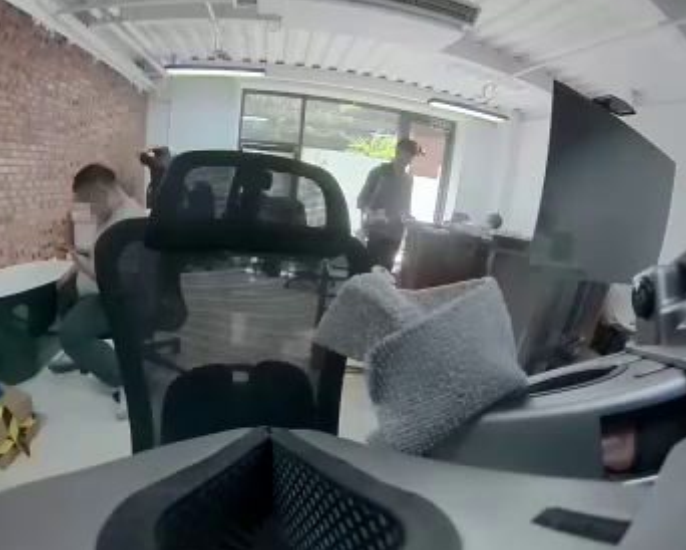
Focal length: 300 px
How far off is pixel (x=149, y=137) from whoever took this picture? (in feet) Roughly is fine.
Approx. 11 feet

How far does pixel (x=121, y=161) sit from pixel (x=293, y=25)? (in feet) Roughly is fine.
Approx. 8 feet

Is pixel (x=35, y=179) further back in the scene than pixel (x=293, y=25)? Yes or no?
No

